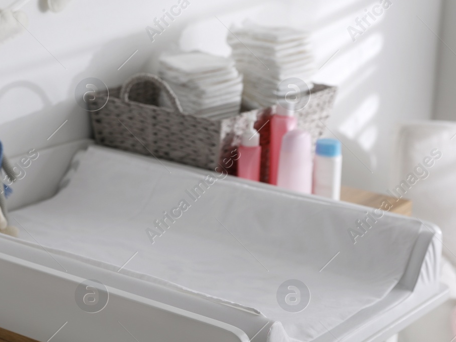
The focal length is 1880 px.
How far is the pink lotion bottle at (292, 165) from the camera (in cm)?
387.0
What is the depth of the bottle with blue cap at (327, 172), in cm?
390.1
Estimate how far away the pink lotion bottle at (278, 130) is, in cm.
393.9
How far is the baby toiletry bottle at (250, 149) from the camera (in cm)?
386.7
